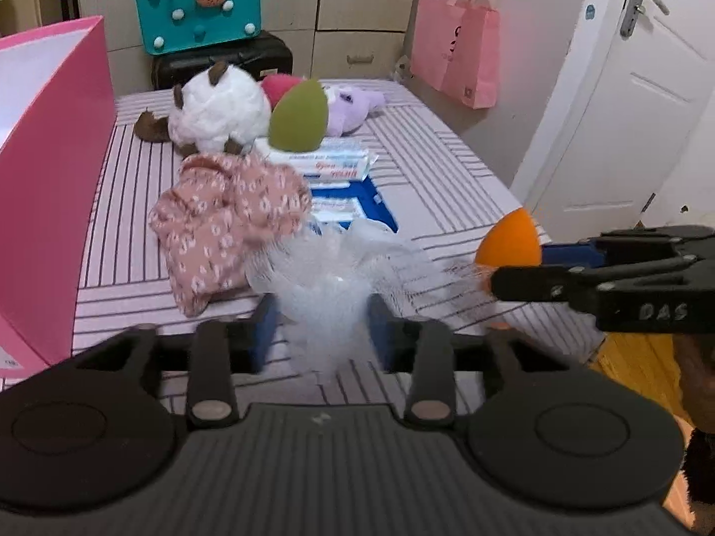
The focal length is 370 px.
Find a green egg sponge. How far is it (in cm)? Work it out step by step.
Position in the image: (299, 117)
Edges: (295, 152), (304, 80)
Size in pixels = sqrt((304 - 295)^2 + (152 - 80)^2) = 73 px
Physical size: about 5.2 cm
Depth = focal length * physical size / size in pixels = 370 * 5.2 / 73 = 26.4 cm
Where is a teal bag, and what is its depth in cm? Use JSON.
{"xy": [198, 7], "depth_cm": 74.4}
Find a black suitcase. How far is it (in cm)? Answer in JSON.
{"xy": [269, 58], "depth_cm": 86.8}
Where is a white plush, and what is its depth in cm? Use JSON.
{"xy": [215, 109], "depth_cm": 25.8}
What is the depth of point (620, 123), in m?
0.789
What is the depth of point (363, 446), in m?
0.050
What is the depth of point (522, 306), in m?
0.223
